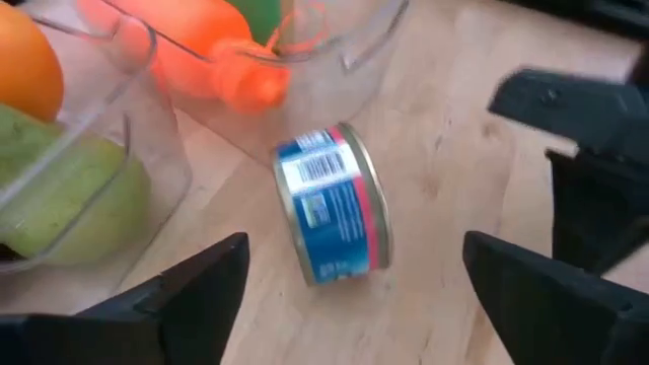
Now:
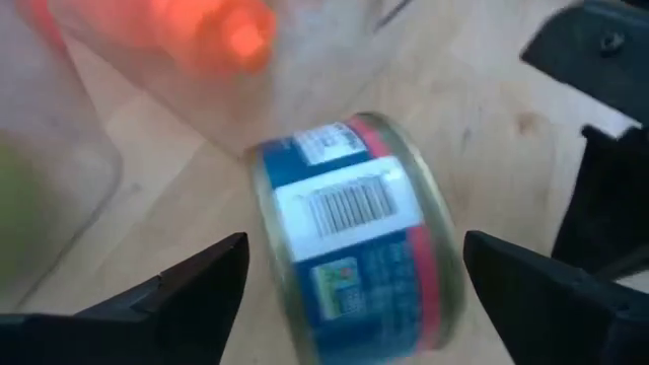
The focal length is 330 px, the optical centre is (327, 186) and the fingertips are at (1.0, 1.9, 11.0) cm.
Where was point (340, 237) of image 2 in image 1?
[314, 182]
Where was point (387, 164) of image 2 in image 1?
[342, 148]
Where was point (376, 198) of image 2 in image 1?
[334, 162]
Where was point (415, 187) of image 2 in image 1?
[357, 158]
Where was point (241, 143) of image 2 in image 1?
[267, 152]
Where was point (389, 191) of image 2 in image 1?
[341, 159]
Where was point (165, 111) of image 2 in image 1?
[219, 138]
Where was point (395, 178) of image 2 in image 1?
[346, 154]
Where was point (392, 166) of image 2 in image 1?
[345, 149]
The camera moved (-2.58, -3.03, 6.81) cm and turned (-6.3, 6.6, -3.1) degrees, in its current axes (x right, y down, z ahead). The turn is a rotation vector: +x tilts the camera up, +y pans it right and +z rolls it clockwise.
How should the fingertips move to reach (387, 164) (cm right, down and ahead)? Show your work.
Match in image 1: (342, 148)
Lens distortion: small
Without the rotation = (342, 148) rotated by (6.3, -6.6, 3.1) degrees = (307, 110)
Shift in x = 307 - 387 = -80 px
Pixels from centre = 307 - 327 = -20 px
Depth = (focal length × move right - pixels from centre × move ahead) / shift = (330 × (-2.58) - (-20) × 6.81) / (-80) = (-851.4 - (-136.2)) / (-80) = -715.2 / (-80) = 8.9 cm
Right of the camera = (x - centre x) × depth / focal length = (387 - 327) × 8.9 / 330 = 1.6 cm
Down from the camera = (y - centre y) × depth / focal length = (164 - 186) × 8.9 / 330 = -0.6 cm
Offset = (right, down, depth) - fingertips = (1.6, -0.6, 8.9) - (1.0, 1.9, 11.0) = (0.6, -2.5, -2.1) cm
Would the fingertips close on that exact spot? no
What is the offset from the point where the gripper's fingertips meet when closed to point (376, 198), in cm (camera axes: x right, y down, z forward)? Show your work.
Match in image 1: (334, 162)
Lens distortion: small
Without the rotation = (334, 162) rotated by (6.3, -6.6, 3.1) degrees = (298, 124)
Shift in x = 298 - 376 = -78 px
Pixels from centre = 298 - 327 = -29 px
Depth = (focal length × move right - pixels from centre × move ahead) / shift = (330 × (-2.58) - (-29) × 6.81) / (-78) = (-851.4 - (-197.49)) / (-78) = -653.91 / (-78) = 8.4 cm
Right of the camera = (x - centre x) × depth / focal length = (376 - 327) × 8.4 / 330 = 1.2 cm
Down from the camera = (y - centre y) × depth / focal length = (198 - 186) × 8.4 / 330 = 0.3 cm
Offset = (right, down, depth) - fingertips = (1.2, 0.3, 8.4) - (1.0, 1.9, 11.0) = (0.2, -1.6, -2.6) cm
Would the fingertips close on that exact spot? no
